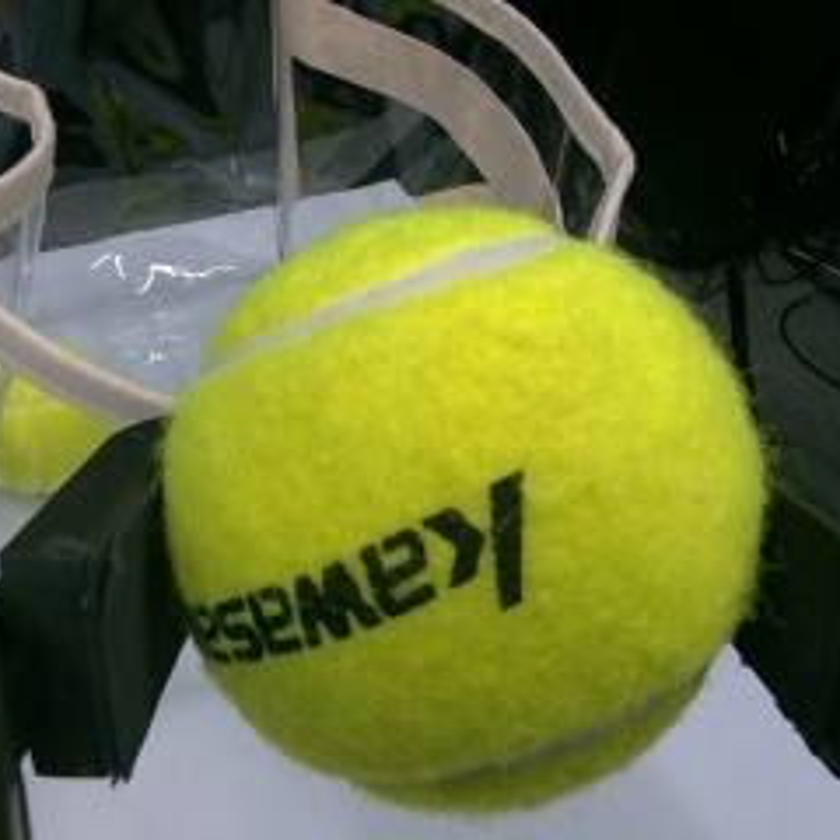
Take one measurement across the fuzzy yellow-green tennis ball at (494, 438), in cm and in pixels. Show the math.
True size ~ 5.7 cm
Opposite edges: (329, 770), (590, 247)
Size in the image = sqrt((590 - 329)**2 + (770 - 247)**2) = 585 px
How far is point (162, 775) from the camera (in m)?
0.282
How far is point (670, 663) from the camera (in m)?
0.068
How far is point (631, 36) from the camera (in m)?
1.254
